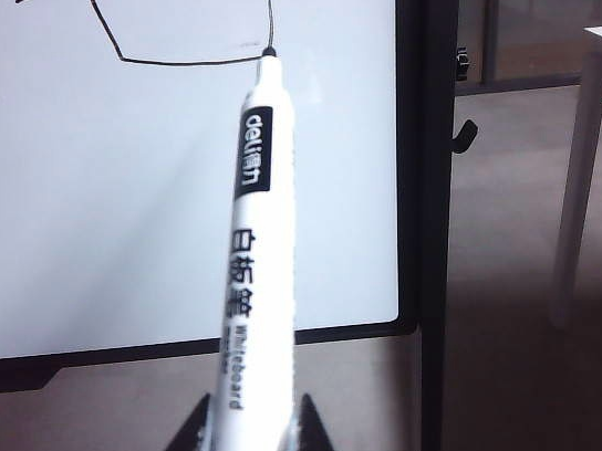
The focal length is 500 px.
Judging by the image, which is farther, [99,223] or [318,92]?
[99,223]

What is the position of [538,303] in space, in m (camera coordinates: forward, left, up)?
(1.462, -0.685, -0.225)

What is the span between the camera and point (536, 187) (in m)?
2.056

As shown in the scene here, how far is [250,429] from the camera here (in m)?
0.087

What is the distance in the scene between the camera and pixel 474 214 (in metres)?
1.915

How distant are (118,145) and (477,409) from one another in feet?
3.609

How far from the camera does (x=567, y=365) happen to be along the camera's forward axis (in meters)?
1.260

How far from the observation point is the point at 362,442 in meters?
1.173

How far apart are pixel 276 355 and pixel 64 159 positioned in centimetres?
33.0

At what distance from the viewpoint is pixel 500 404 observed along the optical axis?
1192mm

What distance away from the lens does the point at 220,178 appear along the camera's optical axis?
1.259 ft

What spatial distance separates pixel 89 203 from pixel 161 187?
0.189ft

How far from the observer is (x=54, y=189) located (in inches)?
15.07

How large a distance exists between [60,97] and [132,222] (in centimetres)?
10.6

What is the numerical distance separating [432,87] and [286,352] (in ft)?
0.930

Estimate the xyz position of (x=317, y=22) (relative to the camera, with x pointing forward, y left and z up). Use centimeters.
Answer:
(33.2, -1.1, 13.5)

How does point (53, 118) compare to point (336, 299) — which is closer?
point (53, 118)

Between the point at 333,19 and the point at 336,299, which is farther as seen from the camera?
the point at 336,299

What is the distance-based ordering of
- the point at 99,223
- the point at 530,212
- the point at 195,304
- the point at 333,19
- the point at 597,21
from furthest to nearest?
1. the point at 597,21
2. the point at 530,212
3. the point at 195,304
4. the point at 99,223
5. the point at 333,19

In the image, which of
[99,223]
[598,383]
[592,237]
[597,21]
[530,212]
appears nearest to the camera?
[99,223]

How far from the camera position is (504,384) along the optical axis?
4.064ft

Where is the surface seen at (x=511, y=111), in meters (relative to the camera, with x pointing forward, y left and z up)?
(2.848, -1.200, 0.653)

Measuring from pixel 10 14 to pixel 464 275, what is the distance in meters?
1.497
